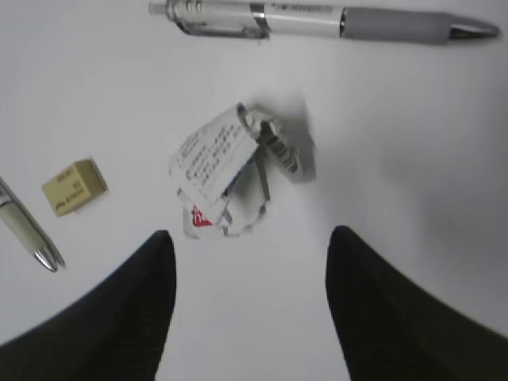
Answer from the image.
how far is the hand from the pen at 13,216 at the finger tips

0.197 m

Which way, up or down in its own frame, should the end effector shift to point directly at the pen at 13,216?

down

